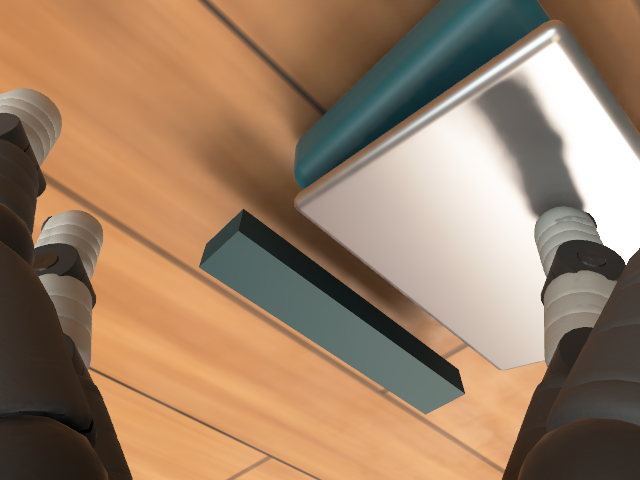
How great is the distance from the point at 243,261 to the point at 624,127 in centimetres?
13.2

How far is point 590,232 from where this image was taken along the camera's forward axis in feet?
0.435

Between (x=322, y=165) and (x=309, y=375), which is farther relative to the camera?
(x=309, y=375)

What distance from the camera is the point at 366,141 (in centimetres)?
16.9

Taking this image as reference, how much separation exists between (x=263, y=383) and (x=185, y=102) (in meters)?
0.187

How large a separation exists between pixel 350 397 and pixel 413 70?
0.743 feet

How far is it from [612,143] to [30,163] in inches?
5.54

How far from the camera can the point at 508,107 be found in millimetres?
126

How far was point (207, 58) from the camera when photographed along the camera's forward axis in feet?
0.610

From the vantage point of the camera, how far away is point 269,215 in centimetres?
23.0

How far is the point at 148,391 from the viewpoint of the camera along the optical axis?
0.314 metres

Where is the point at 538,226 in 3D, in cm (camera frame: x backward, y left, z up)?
(-14.3, -6.5, 0.4)

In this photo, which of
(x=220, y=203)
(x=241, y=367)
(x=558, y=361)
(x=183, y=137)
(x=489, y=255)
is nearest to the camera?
(x=558, y=361)

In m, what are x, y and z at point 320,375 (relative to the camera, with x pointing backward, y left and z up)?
(-0.304, 0.000, -0.085)

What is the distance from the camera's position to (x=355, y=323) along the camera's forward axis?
0.210m

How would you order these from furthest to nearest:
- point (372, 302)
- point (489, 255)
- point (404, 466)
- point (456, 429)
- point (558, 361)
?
1. point (404, 466)
2. point (456, 429)
3. point (372, 302)
4. point (489, 255)
5. point (558, 361)

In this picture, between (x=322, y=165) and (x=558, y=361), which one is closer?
(x=558, y=361)

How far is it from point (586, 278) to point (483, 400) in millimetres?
231

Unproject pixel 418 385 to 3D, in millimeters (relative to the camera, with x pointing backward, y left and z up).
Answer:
(-236, -48, -71)

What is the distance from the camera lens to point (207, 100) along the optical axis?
0.643 feet

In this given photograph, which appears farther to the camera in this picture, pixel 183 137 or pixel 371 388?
pixel 371 388

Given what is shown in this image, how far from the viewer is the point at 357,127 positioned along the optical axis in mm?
167
